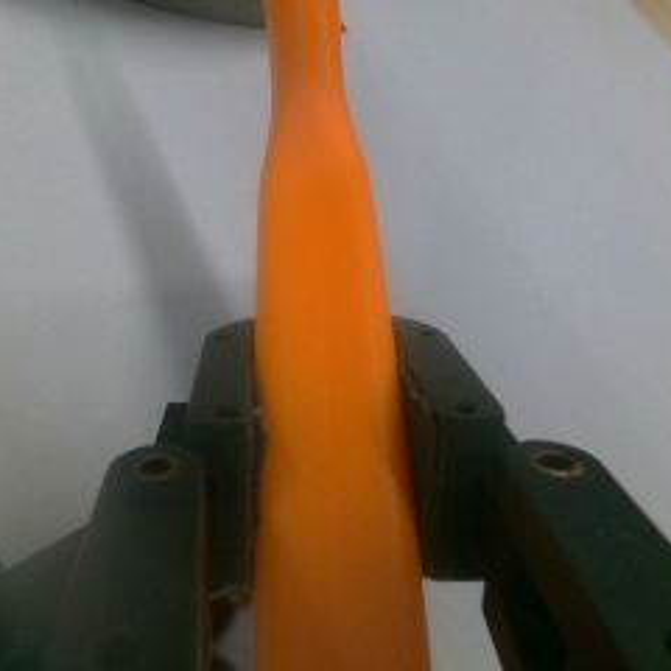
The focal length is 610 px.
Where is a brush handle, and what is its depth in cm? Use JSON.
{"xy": [320, 211], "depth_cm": 9.4}
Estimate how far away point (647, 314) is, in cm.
20.3
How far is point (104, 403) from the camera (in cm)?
14.8
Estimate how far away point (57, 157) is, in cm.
18.6
